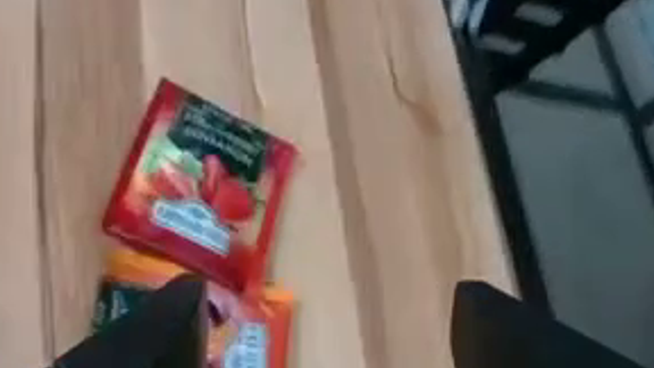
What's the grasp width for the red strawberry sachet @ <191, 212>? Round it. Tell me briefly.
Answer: Just about 6 cm.
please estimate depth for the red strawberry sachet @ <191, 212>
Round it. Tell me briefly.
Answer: Roughly 29 cm.
